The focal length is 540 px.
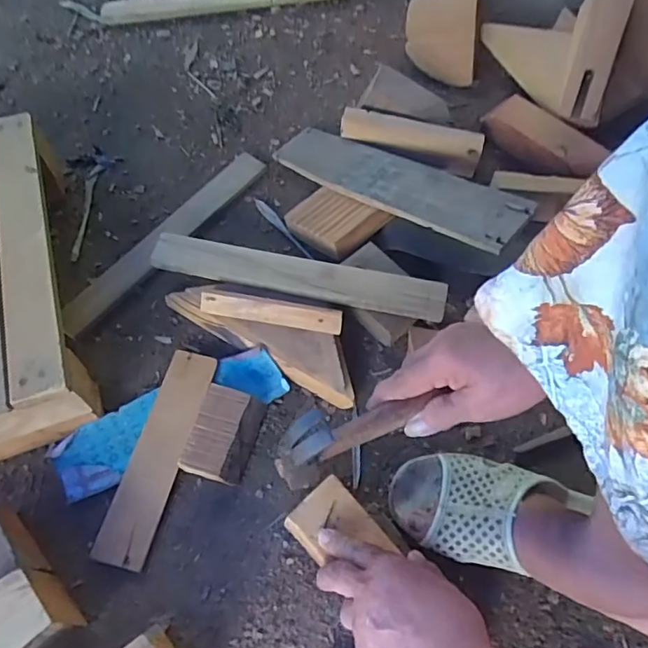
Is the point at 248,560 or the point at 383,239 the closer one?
the point at 248,560

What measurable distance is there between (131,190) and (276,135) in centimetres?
21.5

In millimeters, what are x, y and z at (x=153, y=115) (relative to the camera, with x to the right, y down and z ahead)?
(-251, -305, 787)

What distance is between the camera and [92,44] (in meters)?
0.892

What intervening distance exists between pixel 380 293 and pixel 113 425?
0.299 meters

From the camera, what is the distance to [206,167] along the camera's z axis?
2.402 feet

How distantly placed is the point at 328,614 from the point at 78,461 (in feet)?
0.894

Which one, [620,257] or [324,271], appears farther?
[324,271]

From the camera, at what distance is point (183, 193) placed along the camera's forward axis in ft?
2.320

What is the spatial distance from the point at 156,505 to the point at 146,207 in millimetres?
381

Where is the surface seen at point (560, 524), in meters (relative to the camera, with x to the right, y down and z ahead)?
(0.183, 0.155, 0.415)

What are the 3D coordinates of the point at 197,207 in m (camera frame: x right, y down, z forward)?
(-0.165, -0.152, 0.696)

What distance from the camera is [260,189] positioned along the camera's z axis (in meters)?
0.707

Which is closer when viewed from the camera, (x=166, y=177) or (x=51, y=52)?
(x=166, y=177)

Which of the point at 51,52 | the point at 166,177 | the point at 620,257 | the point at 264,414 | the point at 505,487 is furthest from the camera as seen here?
the point at 51,52

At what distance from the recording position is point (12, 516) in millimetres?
499

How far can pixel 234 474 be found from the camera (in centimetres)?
50.3

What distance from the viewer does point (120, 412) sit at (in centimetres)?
53.5

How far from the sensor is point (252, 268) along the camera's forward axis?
0.577 m

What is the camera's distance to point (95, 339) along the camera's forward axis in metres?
0.583

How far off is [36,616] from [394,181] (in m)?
0.539

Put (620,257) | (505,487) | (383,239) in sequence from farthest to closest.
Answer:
(383,239), (505,487), (620,257)

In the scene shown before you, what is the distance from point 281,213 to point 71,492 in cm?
39.3
